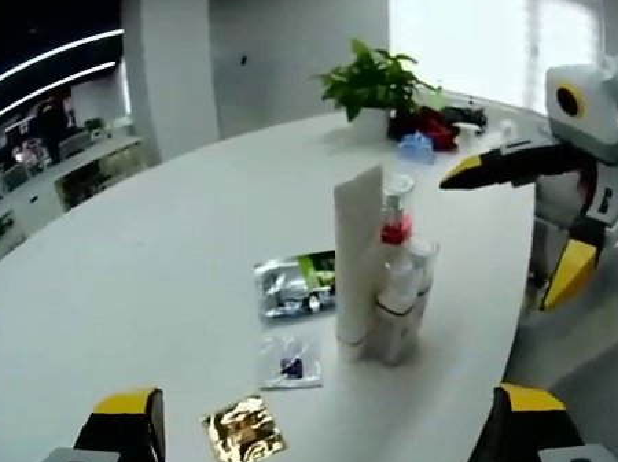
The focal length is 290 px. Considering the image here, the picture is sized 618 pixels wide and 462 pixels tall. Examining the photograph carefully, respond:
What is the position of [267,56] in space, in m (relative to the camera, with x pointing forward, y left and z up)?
(2.579, 0.436, 1.798)

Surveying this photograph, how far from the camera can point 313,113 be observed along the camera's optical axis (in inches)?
103.89

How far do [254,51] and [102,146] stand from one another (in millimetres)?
1776

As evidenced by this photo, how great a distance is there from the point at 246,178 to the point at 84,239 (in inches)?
17.49

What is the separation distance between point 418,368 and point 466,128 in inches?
41.58

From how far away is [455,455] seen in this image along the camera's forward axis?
0.166 m

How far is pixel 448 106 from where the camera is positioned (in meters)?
1.337

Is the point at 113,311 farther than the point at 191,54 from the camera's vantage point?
No

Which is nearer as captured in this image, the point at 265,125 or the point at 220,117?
the point at 265,125

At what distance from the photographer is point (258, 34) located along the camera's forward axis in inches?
98.60

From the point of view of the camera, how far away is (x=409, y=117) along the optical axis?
939mm

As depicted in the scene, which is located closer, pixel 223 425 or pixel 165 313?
pixel 223 425

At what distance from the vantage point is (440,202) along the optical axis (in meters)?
0.560

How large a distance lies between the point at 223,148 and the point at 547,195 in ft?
4.904

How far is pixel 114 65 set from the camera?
380.0 centimetres

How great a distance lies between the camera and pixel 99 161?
252.5 cm

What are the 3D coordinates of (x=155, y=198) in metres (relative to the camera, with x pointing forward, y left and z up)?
(0.694, 0.404, 0.097)

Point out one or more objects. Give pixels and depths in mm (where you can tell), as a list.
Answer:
- shiny gold foil square (243,432): 206 mm
- leafy green plant (374,78): 890 mm
- small clear packet (290,362)
